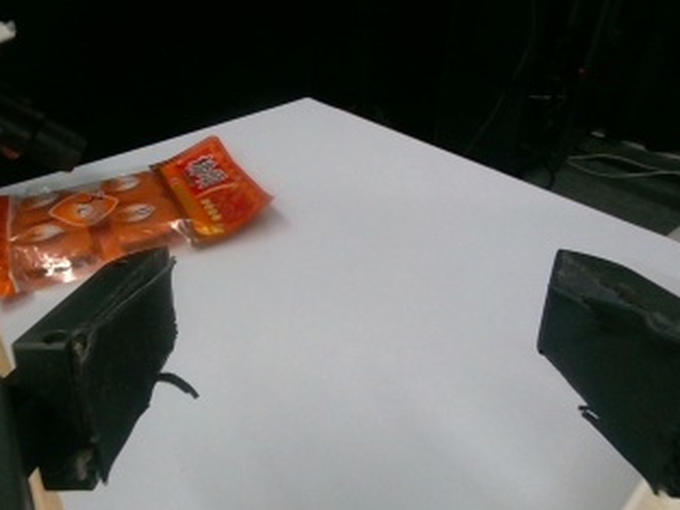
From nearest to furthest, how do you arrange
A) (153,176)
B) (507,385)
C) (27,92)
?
(507,385)
(153,176)
(27,92)

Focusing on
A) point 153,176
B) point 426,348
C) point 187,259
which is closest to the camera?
point 426,348

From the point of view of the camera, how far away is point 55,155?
0.422 metres

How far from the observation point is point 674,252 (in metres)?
0.429

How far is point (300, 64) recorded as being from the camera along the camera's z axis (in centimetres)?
153.6

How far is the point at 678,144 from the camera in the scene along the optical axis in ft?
6.446

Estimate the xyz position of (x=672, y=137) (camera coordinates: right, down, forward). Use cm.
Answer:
(133.0, -47.2, 197.1)

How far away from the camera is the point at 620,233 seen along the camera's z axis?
45.1 cm

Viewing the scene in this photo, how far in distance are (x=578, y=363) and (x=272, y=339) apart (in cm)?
27.1

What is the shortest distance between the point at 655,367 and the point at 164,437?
10.61 inches

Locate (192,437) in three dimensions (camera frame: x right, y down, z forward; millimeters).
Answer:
(-88, 109, 275)

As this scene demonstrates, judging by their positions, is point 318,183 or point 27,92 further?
point 27,92

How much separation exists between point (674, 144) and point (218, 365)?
2.249 m

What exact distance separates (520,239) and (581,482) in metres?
0.230

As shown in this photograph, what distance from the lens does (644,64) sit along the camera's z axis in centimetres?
192.3

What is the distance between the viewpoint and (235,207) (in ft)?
1.506

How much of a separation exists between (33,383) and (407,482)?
23.6 cm

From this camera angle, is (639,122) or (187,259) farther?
(639,122)

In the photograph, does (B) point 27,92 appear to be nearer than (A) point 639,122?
Yes

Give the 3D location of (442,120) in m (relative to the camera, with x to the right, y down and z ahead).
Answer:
(0.341, -0.455, 1.615)

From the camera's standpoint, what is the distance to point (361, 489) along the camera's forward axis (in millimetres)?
254

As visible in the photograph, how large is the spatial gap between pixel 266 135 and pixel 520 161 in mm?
1412

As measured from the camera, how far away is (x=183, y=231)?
42.8cm
